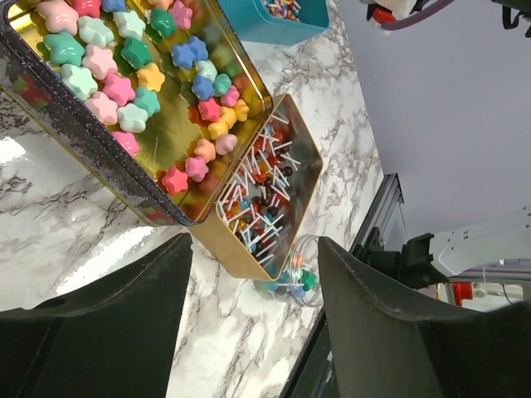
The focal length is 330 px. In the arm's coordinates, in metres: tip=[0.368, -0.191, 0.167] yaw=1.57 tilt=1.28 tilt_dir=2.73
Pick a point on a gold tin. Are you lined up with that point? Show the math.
Gold tin: pixel (99, 157)
Spot straight below the gripper: (99, 252)
Offset right in the picture: about -0.019 m
Offset up in the picture: about 0.062 m
Picture right, in the arm's axes = (cos(yaw), sin(yaw)) = (cos(1.57), sin(1.57)) = (0.001, 1.000)
Picture up, in the arm's axes = (-sin(yaw), cos(yaw)) = (-1.000, 0.001)
Move = offset right * picture right + offset up * picture up = -0.019 * (0.001, 1.000) + 0.062 * (-1.000, 0.001) = (-0.062, -0.019) m
New position = tip + move = (0.368, -0.191) + (-0.062, -0.019) = (0.306, -0.210) m
Length of the move = sqrt((-0.062)^2 + (-0.019)^2) = 0.065 m
Lined up (within 0.02 m)? 0.065 >= 0.02, so no
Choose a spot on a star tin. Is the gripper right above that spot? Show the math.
Star tin: pixel (178, 128)
Spot straight below the gripper: (99, 252)
Offset right in the picture: about 0.060 m
Offset up in the picture: about 0.116 m
Picture right, in the arm's axes = (cos(yaw), sin(yaw)) = (cos(1.57), sin(1.57)) = (0.001, 1.000)
Picture up, in the arm's axes = (-sin(yaw), cos(yaw)) = (-1.000, 0.001)
Move = offset right * picture right + offset up * picture up = 0.060 * (0.001, 1.000) + 0.116 * (-1.000, 0.001) = (-0.116, 0.060) m
New position = tip + move = (0.368, -0.191) + (-0.116, 0.060) = (0.252, -0.131) m
Length of the move = sqrt((-0.116)^2 + 0.060^2) = 0.131 m
Lined up (within 0.02 m)? 0.131 >= 0.02, so no
